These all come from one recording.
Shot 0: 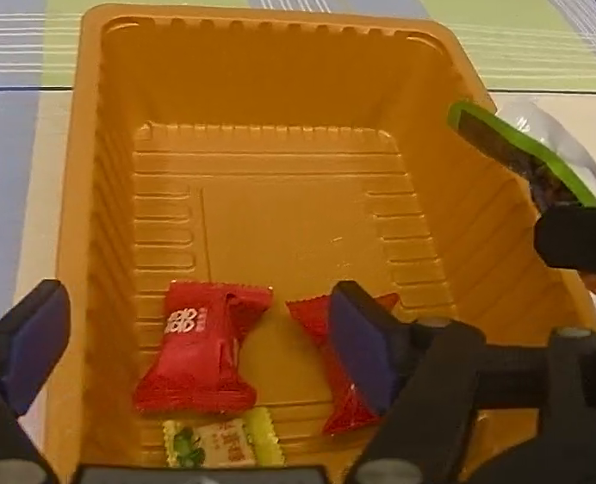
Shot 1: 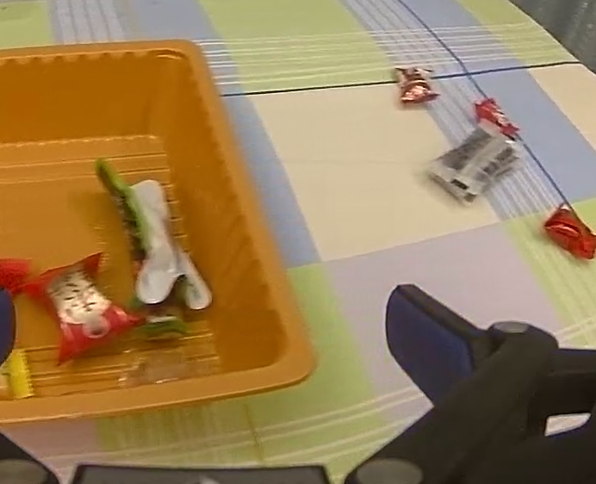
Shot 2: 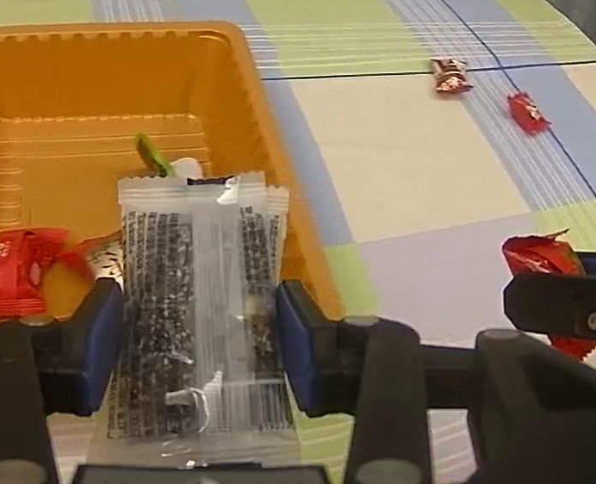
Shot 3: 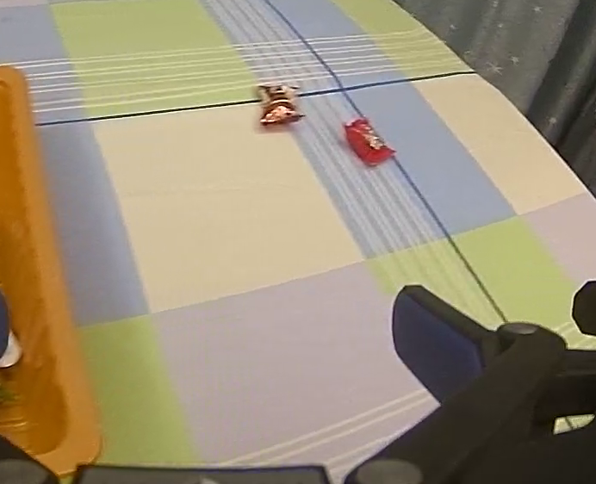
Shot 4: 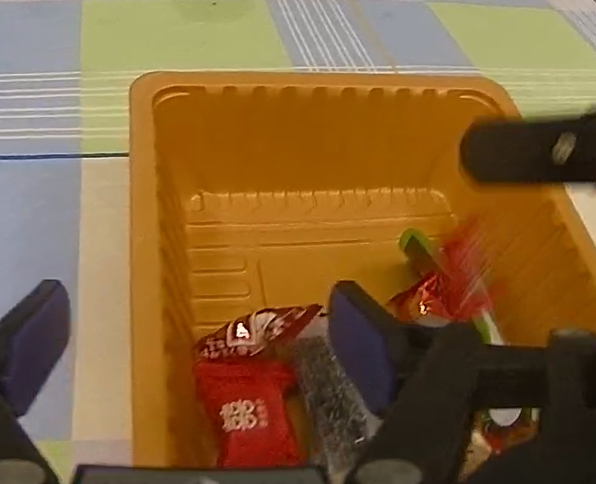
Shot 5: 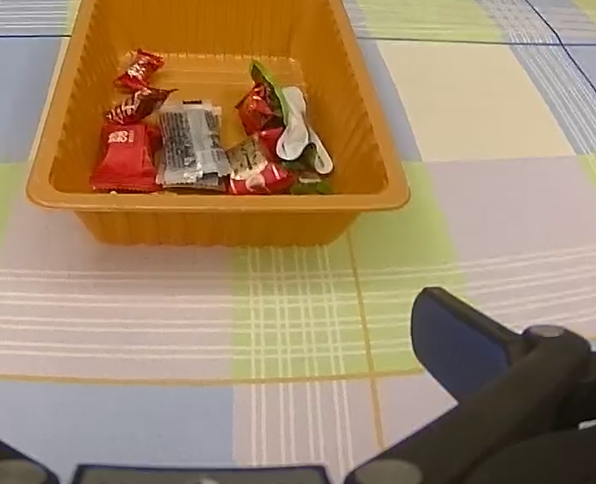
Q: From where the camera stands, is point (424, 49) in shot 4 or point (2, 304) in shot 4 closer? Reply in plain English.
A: That's point (2, 304) in shot 4.
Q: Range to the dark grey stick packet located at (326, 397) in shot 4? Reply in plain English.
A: Roughly 268 millimeters from the viewpoint.
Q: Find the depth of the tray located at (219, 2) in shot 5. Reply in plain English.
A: That's 515 millimeters.
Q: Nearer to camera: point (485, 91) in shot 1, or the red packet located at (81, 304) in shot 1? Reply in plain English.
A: The red packet located at (81, 304) in shot 1 is closest.
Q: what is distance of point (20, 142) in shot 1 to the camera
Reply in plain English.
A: That's 423 millimeters.
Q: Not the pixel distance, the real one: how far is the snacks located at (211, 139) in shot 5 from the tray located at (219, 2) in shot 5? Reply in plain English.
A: Around 156 millimeters, point to point.
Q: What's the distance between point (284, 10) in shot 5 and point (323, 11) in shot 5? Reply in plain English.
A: I get 36 millimeters.
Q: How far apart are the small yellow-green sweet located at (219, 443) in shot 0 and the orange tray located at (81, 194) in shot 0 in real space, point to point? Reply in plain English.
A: Estimated: 112 millimeters.
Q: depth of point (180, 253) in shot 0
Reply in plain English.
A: Roughly 312 millimeters.
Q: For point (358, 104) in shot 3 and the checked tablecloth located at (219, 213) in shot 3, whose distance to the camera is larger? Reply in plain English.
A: Point (358, 104) in shot 3, it's more distant.
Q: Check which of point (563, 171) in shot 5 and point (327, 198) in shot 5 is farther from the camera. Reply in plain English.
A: Point (563, 171) in shot 5 is more distant.
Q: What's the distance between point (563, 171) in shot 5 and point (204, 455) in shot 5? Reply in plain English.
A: Roughly 360 millimeters.
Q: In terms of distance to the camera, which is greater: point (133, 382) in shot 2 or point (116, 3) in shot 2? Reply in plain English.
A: My answer is point (116, 3) in shot 2.
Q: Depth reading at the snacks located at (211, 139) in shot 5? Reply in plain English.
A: About 433 millimeters from the camera.
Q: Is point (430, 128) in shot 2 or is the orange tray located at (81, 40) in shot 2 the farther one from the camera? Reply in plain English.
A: It would be point (430, 128) in shot 2.
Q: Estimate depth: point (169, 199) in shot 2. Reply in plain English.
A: I'd say 168 millimeters.
